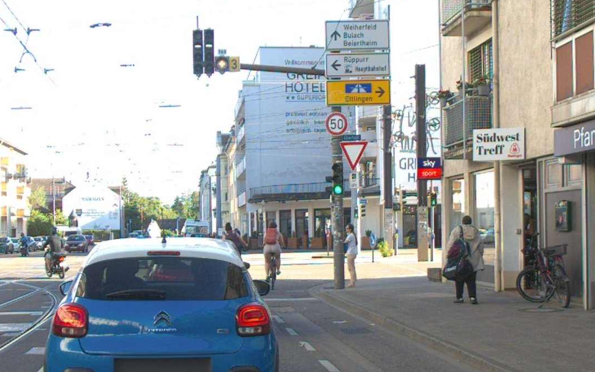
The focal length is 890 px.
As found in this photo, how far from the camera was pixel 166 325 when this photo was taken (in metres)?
6.04

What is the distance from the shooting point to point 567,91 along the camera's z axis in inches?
578

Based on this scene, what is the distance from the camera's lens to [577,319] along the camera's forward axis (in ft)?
43.8

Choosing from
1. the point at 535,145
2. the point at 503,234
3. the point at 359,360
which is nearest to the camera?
the point at 359,360

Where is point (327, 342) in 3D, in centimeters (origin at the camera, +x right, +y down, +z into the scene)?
(44, 220, 1308)

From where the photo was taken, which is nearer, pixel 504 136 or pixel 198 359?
pixel 198 359

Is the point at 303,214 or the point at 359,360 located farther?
the point at 303,214

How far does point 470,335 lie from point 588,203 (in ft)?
13.4

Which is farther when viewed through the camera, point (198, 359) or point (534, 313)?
point (534, 313)

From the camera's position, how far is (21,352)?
1134cm

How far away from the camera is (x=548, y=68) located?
1684cm

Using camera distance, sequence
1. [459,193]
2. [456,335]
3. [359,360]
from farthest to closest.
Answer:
[459,193] > [456,335] > [359,360]

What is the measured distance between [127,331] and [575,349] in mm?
6243

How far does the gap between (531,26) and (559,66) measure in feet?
9.49

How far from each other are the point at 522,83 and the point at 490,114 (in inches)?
60.1

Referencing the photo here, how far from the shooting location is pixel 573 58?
14.4m

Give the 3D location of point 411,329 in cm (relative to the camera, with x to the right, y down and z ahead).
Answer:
(172, 207, 1349)

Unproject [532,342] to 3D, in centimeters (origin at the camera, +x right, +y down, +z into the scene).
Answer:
(291, 185, 1114)

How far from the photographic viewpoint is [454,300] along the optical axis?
679 inches

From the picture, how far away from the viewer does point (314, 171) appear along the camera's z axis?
2940 inches

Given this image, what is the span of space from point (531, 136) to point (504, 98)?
1753mm

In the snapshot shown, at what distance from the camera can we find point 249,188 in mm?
74105

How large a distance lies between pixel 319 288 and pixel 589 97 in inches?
457
